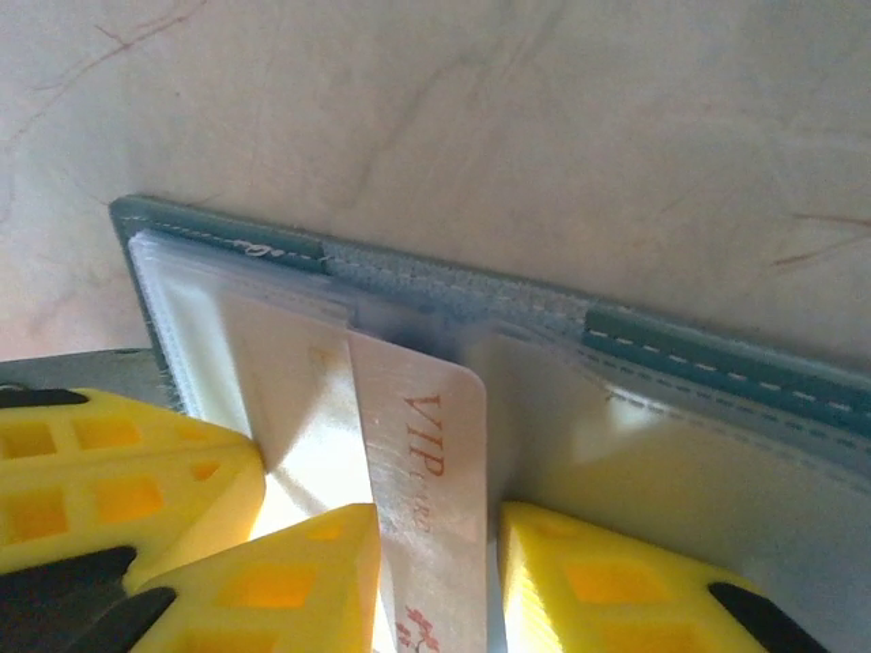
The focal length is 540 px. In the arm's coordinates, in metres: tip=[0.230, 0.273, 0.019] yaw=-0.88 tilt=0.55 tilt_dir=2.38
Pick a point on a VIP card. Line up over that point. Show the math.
VIP card: pixel (429, 463)
Spot straight below the gripper: (437, 529)
Error right in the image ≈ -0.001 m
Error up in the image ≈ 0.015 m
Image right, in the arm's axes = (cos(yaw), sin(yaw)) = (cos(-0.88), sin(-0.88)) = (0.637, -0.771)
Image up, in the arm's axes = (-sin(yaw), cos(yaw)) = (0.771, 0.637)
Move = error right * image right + error up * image up = -0.001 * (0.637, -0.771) + 0.015 * (0.771, 0.637) = (0.011, 0.010) m
New position = tip + move = (0.230, 0.273) + (0.011, 0.010) = (0.241, 0.283) m
Distance to move = sqrt(0.011^2 + 0.010^2) = 0.015 m
Lined up to begin with (within 0.02 m)? 0.015 < 0.02, so yes
